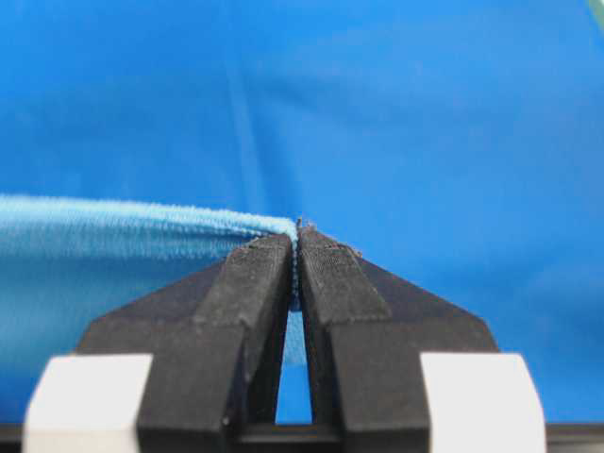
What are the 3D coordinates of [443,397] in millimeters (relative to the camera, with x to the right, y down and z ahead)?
(18, 21, 72)

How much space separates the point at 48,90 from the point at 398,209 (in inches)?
9.01

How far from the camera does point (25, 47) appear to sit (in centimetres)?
39.1

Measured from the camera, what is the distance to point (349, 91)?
0.363 m

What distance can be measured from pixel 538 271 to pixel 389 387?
0.260 meters

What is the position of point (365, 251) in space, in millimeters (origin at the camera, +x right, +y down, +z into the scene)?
(39, 15, 318)

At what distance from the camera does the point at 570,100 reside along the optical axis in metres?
0.353

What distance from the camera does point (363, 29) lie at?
383 mm

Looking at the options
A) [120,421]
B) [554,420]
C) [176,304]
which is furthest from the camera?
[554,420]

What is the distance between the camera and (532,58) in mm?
367

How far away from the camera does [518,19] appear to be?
0.381 m

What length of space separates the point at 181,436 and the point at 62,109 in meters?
0.337

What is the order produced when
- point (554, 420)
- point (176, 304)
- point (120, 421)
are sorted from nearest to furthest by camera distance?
1. point (120, 421)
2. point (176, 304)
3. point (554, 420)

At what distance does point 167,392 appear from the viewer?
7.4cm

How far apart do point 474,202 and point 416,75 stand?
0.298 feet

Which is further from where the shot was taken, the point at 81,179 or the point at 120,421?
the point at 81,179

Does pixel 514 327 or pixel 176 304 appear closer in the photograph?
pixel 176 304

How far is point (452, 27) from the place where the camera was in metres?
0.380

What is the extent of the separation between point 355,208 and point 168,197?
105 millimetres

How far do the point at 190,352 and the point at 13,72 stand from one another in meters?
0.359

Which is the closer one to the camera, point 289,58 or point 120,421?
point 120,421

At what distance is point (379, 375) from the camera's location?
0.079 meters

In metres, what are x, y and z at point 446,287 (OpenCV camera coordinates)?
(0.080, 0.033, 0.308)
